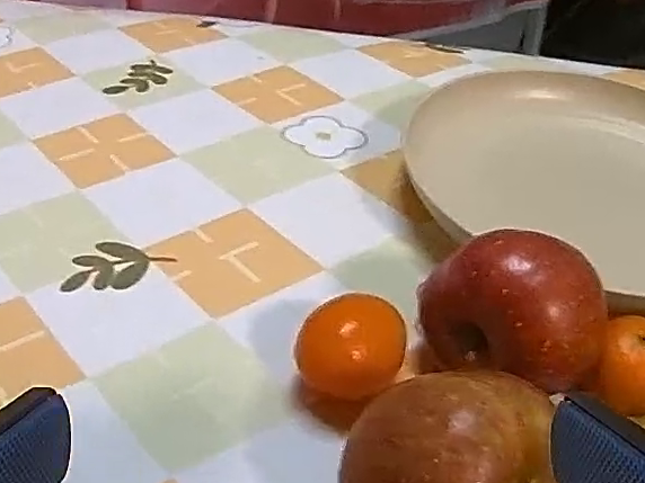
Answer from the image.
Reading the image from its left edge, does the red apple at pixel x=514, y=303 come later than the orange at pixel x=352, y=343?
Yes.
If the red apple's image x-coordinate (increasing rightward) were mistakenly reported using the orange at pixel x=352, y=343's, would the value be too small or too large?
Too small.
